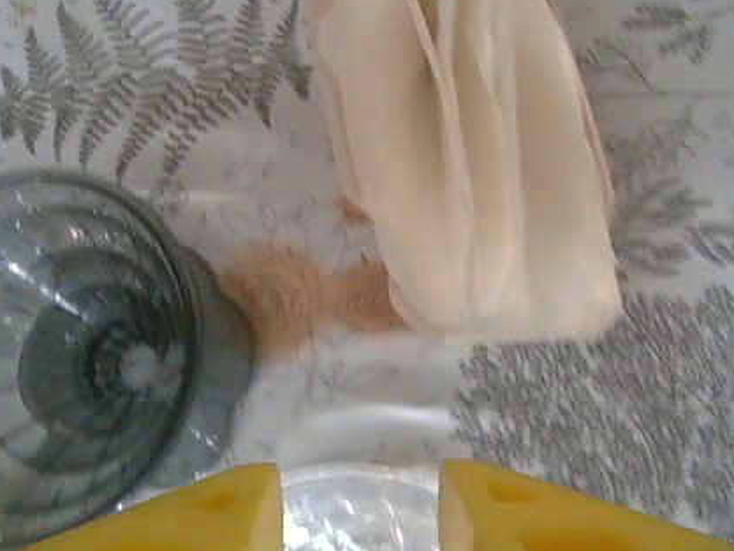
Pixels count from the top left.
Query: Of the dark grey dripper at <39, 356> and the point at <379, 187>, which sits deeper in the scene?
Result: The dark grey dripper at <39, 356>.
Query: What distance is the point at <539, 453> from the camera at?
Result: 9.7 inches.
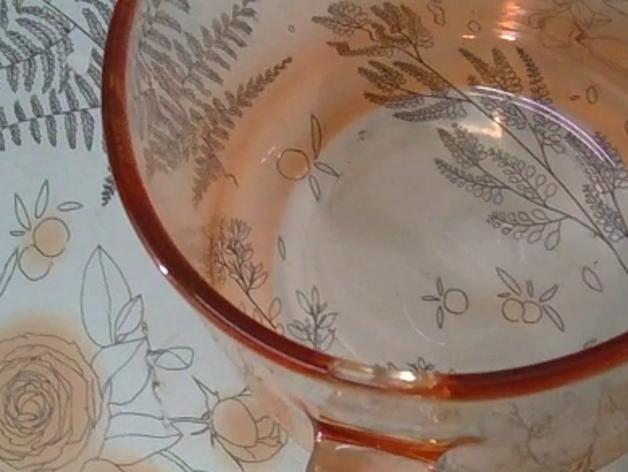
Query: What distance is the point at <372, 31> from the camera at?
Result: 6.5 inches.
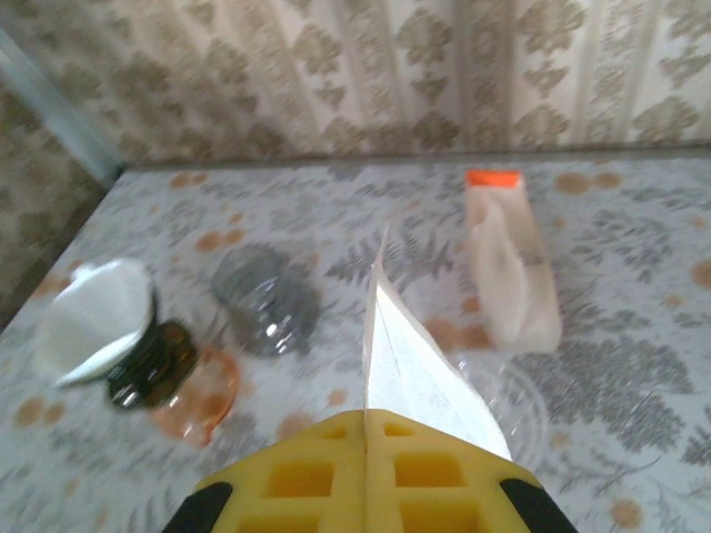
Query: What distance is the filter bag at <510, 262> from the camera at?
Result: 14.6 inches.
